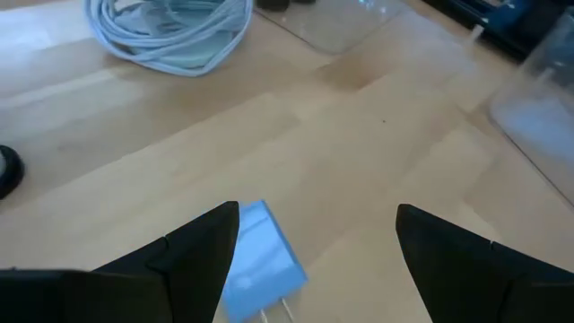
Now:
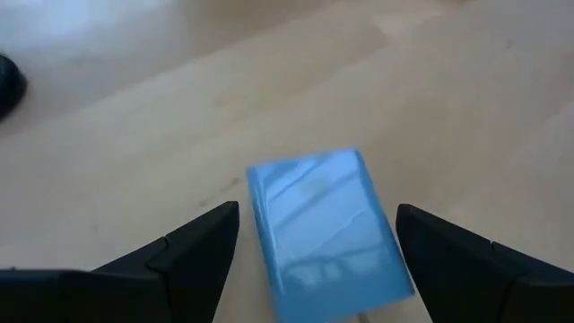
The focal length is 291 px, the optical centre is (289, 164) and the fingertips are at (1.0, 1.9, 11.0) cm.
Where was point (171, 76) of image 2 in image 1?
[138, 155]
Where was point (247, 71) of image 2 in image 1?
[194, 148]
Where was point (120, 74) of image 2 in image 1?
[98, 155]
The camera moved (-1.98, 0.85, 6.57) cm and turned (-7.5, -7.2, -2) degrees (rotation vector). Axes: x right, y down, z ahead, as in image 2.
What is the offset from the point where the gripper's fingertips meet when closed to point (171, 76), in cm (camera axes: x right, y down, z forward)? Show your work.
Same point in image 1: (138, 155)
Lens distortion: small
With the camera's turn undone = (138, 155) rotated by (7.5, 7.2, 2) degrees = (181, 114)
Shift in y = 114 - 76 = 38 px
Pixels from centre = 114 - 164 = -50 px
Depth = (focal length * move down - pixels from centre * move ahead) / shift = (291 * 0.85 - (-50) * 6.57) / 38 = (247.35 - (-328.5)) / 38 = 575.85 / 38 = 15.2 cm
Right of the camera = (x - centre x) * depth / focal length = (171 - 289) * 15.2 / 291 = -6.2 cm
Down from the camera = (y - centre y) * depth / focal length = (76 - 164) * 15.2 / 291 = -4.6 cm
From the fingertips = (right, down, depth) - fingertips = (-6.2, -4.6, 15.2) - (1.0, 1.9, 11.0) = (-7.2, -6.5, 4.2) cm
Between the fingers? no
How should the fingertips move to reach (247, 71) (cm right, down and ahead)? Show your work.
Same point in image 1: (194, 148)
Lens distortion: small
With the camera's turn undone = (194, 148) rotated by (7.5, 7.2, 2) degrees = (233, 108)
Shift in y = 108 - 71 = 37 px
Pixels from centre = 108 - 164 = -56 px
Depth = (focal length * move down - pixels from centre * move ahead) / shift = (291 * 0.85 - (-56) * 6.57) / 37 = (247.35 - (-367.92)) / 37 = 615.27 / 37 = 16.6 cm
Right of the camera = (x - centre x) * depth / focal length = (247 - 289) * 16.6 / 291 = -2.4 cm
Down from the camera = (y - centre y) * depth / focal length = (71 - 164) * 16.6 / 291 = -5.3 cm
From the fingertips = (right, down, depth) - fingertips = (-2.4, -5.3, 16.6) - (1.0, 1.9, 11.0) = (-3.4, -7.2, 5.6) cm
Between the fingers? no
